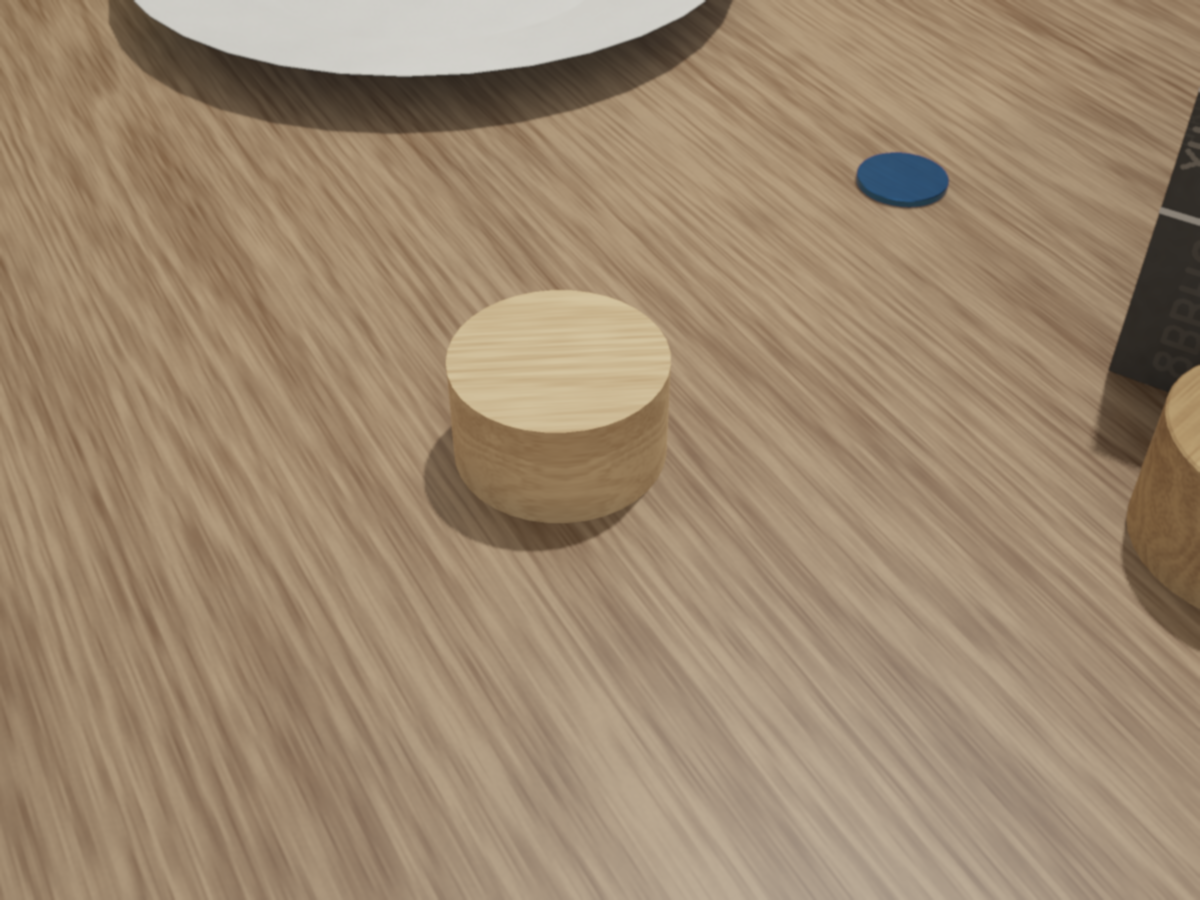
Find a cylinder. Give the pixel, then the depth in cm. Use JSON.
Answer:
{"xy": [559, 405], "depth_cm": 23.1}

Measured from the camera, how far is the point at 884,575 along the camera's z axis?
232 mm

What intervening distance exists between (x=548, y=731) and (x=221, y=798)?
0.048 m

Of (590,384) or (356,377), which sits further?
(356,377)

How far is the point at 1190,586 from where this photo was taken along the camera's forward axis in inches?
8.86

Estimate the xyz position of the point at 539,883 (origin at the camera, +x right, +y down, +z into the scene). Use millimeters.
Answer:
(-8, 59, 190)

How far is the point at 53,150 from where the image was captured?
330mm

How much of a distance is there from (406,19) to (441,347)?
13.7 cm

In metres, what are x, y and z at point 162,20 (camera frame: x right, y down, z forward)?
(-0.110, -0.108, 0.349)

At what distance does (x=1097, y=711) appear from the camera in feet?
0.694

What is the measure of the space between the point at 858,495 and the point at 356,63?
170 millimetres

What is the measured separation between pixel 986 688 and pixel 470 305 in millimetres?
130

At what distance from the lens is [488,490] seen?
0.791ft

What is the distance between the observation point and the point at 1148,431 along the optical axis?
258 mm

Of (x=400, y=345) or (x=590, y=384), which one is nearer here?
(x=590, y=384)

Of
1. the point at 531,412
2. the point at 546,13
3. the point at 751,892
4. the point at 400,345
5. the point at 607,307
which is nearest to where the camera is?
the point at 751,892

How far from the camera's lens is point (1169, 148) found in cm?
33.2

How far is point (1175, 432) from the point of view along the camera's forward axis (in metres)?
0.220
